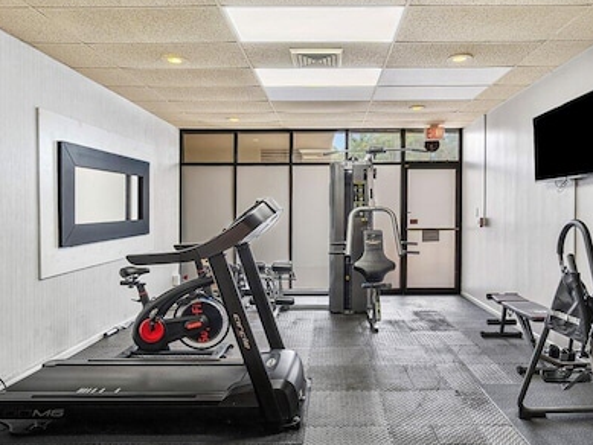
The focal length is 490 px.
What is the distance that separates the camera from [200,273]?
4.09m

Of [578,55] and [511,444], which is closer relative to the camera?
[511,444]

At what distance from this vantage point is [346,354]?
14.4 feet

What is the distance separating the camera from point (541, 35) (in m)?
3.38

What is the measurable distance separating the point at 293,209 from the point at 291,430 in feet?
15.8

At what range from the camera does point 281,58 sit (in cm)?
404

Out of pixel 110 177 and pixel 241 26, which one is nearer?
pixel 241 26

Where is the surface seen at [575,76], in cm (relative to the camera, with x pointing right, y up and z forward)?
(233, 122, 387)

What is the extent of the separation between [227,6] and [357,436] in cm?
271

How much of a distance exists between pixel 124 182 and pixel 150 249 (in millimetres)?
1036

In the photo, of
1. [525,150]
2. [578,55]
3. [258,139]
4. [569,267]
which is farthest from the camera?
[258,139]

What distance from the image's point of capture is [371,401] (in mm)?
3317

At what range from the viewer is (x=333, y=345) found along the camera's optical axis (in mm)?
4718

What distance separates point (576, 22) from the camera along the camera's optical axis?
3127 mm

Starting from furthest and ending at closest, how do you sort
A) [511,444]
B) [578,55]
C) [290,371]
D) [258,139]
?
[258,139] > [578,55] > [290,371] > [511,444]

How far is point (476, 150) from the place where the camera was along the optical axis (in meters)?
6.67

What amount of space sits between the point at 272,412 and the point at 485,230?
439 centimetres

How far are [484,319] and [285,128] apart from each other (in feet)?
12.9

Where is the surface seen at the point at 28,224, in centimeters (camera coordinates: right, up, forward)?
(-203, -2, 391)

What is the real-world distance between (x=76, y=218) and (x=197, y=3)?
248cm

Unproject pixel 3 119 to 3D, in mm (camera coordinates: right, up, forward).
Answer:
(-2056, 730, 3642)

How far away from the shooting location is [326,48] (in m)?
3.75
